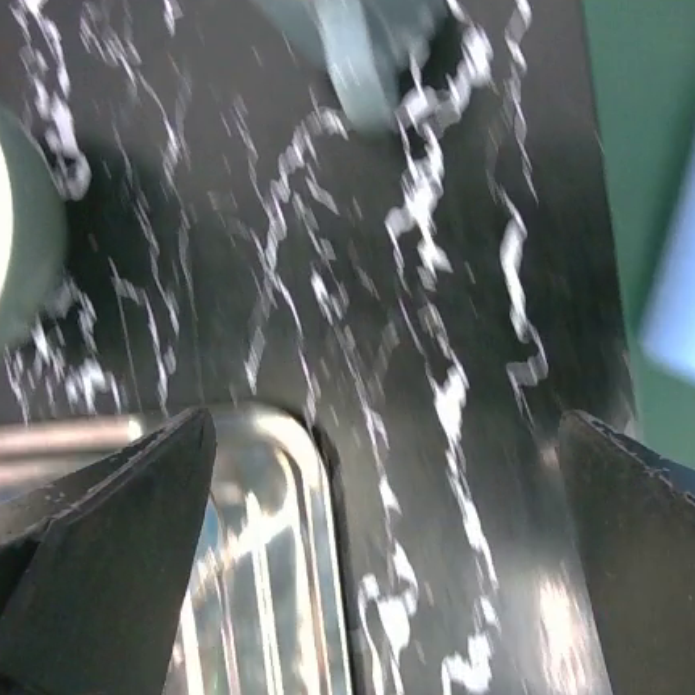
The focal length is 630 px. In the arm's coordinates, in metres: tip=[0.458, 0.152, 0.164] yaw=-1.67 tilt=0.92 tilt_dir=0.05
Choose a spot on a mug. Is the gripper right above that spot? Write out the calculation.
Mug: pixel (358, 10)
Spot straight below the gripper: (454, 396)
Offset right in the image ≈ -0.016 m
Offset up in the image ≈ 0.127 m
Image right, in the arm's axes = (cos(yaw), sin(yaw)) = (cos(-1.67), sin(-1.67)) = (-0.099, -0.995)
Image up, in the arm's axes = (-sin(yaw), cos(yaw)) = (0.995, -0.099)
Move = offset right × image right + offset up × image up = -0.016 × (-0.099, -0.995) + 0.127 × (0.995, -0.099) = (0.128, 0.003) m
New position = tip + move = (0.458, 0.152) + (0.128, 0.003) = (0.586, 0.155) m
Distance to move = √(0.128² + 0.003²) = 0.128 m
Lined up (within 0.02 m)? 0.128 ≥ 0.02, so no
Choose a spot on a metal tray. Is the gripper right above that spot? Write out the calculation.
Metal tray: pixel (262, 655)
Spot straight below the gripper: (454, 396)
Offset right in the image ≈ -0.099 m
Offset up in the image ≈ -0.130 m
Image right, in the arm's axes = (cos(yaw), sin(yaw)) = (cos(-1.67), sin(-1.67)) = (-0.099, -0.995)
Image up, in the arm's axes = (-sin(yaw), cos(yaw)) = (0.995, -0.099)
Move = offset right × image right + offset up × image up = -0.099 × (-0.099, -0.995) + (-0.130) × (0.995, -0.099) = (-0.120, 0.111) m
New position = tip + move = (0.458, 0.152) + (-0.120, 0.111) = (0.338, 0.263) m
Distance to move = √((-0.120)² + 0.111²) = 0.163 m
Lined up (within 0.02 m)? 0.163 ≥ 0.02, so no
